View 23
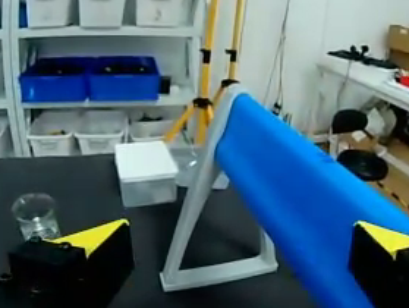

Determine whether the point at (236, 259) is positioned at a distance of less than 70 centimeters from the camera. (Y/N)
Y.

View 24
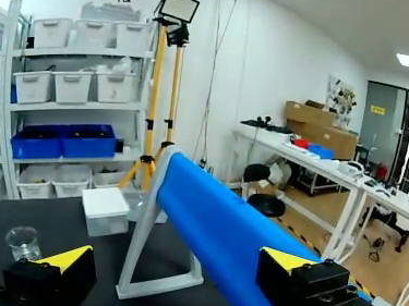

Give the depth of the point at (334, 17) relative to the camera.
~259 centimeters.

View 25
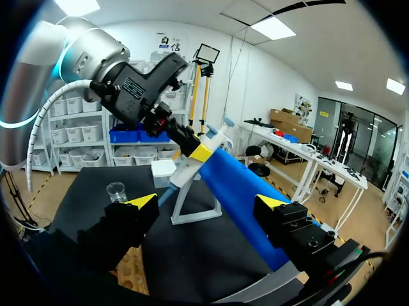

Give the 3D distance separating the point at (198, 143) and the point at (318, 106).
~623 centimeters.

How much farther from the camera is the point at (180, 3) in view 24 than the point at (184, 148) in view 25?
121 centimeters.

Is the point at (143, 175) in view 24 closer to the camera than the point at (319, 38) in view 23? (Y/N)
Y.

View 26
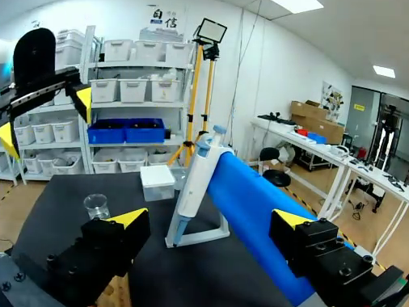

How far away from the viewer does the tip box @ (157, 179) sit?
~53 centimeters.

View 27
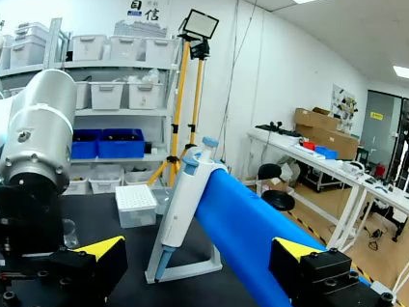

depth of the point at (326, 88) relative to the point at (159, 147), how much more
~120 centimeters.

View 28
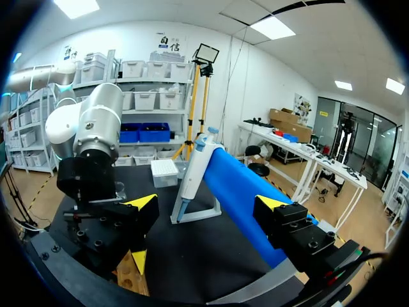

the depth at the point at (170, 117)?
~222 centimeters.

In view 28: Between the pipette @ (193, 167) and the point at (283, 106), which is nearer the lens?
The pipette @ (193, 167).

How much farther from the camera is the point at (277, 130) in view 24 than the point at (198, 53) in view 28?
94 centimeters.

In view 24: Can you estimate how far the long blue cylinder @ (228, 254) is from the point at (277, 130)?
~221 centimeters.

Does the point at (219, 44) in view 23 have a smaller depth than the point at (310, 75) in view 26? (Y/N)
Y.

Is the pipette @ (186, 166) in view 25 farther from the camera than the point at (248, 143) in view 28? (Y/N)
N.

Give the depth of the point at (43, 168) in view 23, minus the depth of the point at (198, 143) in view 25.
45 centimeters.

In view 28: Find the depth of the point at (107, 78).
~117 centimeters.

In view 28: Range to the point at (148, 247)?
~26 centimeters.

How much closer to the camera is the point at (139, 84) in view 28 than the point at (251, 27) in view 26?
39 centimeters.

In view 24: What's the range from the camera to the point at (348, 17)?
~236 centimeters.

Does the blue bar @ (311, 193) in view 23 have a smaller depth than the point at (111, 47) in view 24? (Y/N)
Y.

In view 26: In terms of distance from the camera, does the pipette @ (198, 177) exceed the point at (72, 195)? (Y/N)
N.

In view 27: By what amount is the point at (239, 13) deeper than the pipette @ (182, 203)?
~204 centimeters.

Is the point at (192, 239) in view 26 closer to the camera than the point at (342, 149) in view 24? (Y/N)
Y.

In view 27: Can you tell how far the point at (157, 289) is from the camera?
~32 centimeters.

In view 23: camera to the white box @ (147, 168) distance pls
~55 centimeters.

